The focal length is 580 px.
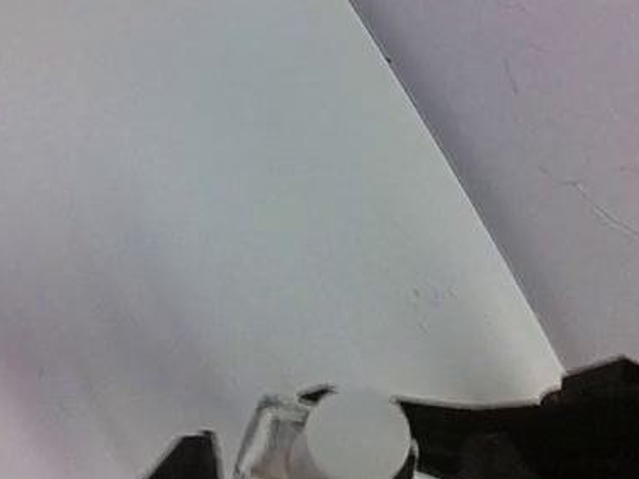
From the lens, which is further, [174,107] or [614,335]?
[614,335]

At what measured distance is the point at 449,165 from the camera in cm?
64.7

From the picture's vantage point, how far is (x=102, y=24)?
443mm

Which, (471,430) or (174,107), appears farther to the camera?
(174,107)

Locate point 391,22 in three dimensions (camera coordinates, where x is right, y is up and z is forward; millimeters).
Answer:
(88, 263, 668)

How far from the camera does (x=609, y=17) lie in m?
0.496

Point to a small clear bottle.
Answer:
(274,445)

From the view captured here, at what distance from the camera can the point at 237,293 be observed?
0.424 m

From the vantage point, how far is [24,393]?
1.021 feet

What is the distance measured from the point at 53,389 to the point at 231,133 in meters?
0.258

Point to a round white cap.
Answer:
[359, 435]

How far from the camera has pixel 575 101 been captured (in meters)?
0.551

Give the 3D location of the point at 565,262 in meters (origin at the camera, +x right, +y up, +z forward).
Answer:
(0.275, -0.031, 0.613)

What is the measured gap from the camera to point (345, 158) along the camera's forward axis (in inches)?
21.60

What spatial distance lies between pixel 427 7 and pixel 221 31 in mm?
257

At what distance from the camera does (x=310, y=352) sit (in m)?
0.441

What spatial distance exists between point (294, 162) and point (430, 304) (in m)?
0.183

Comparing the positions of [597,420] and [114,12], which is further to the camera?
[114,12]

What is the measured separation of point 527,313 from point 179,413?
413mm
